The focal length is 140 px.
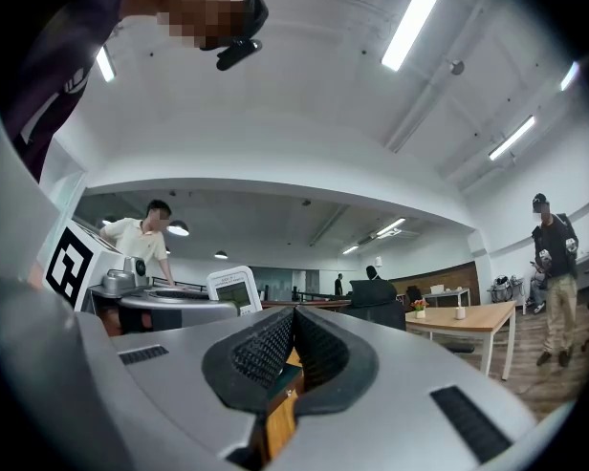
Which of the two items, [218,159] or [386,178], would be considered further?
[386,178]

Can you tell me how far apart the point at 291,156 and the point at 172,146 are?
1.84 m

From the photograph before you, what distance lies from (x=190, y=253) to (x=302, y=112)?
21.726ft

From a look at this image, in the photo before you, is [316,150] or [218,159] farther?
[316,150]

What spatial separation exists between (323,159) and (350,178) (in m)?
0.47

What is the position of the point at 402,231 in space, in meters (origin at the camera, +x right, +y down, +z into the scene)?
(3.694, -0.116, 4.299)

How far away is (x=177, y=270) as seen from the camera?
17.380ft

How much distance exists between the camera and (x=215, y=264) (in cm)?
569.5

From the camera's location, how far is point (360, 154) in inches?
82.75

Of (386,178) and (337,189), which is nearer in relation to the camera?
(337,189)

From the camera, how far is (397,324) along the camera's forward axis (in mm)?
747

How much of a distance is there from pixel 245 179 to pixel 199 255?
5680mm

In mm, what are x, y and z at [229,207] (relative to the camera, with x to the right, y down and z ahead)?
(-2026, -866, 4253)

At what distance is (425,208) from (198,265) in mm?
7545

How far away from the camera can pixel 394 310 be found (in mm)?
803

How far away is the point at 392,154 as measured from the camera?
2330 millimetres

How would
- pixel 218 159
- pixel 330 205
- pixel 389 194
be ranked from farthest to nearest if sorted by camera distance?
pixel 330 205
pixel 389 194
pixel 218 159

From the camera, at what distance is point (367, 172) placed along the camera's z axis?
1.95m

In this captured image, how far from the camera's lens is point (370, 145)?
2274 millimetres

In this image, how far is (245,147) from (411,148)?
10.423 ft

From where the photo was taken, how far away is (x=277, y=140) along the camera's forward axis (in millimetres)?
1878

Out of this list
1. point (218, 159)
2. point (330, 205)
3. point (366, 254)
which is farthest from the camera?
point (366, 254)

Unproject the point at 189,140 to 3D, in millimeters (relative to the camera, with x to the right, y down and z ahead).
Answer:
(-1583, -1425, 1648)
